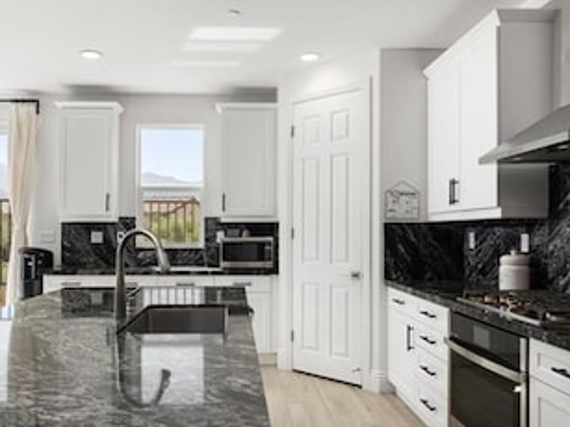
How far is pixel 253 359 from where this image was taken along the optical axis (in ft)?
4.54

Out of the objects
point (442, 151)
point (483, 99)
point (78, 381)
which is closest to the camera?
point (78, 381)

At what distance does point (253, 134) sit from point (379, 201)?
157cm

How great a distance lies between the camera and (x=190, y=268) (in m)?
5.58

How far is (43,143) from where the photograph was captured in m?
5.78

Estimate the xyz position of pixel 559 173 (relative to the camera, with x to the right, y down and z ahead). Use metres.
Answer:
(1.50, -0.22, 3.30)

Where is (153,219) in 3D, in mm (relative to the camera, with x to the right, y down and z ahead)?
(-1367, 71, 5859)

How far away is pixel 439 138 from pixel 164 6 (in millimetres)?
2039

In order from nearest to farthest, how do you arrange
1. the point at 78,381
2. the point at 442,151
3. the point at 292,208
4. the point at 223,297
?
1. the point at 78,381
2. the point at 223,297
3. the point at 442,151
4. the point at 292,208

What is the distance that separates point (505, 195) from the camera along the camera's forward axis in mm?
3290

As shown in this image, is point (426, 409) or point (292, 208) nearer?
point (426, 409)

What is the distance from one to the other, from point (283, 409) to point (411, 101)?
249 cm

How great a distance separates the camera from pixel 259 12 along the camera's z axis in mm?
3722

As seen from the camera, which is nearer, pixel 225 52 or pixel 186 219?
pixel 225 52

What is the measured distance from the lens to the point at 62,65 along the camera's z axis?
15.9 feet

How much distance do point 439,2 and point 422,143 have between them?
46.7 inches

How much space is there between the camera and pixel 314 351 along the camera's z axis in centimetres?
489

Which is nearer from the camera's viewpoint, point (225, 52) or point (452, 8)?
point (452, 8)

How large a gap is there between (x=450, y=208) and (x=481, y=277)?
69 centimetres

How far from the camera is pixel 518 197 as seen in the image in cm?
331

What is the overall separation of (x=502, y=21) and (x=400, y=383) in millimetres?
2409

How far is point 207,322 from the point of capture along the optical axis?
239 centimetres

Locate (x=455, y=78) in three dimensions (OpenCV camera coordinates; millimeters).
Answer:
(1080, -856, 3804)
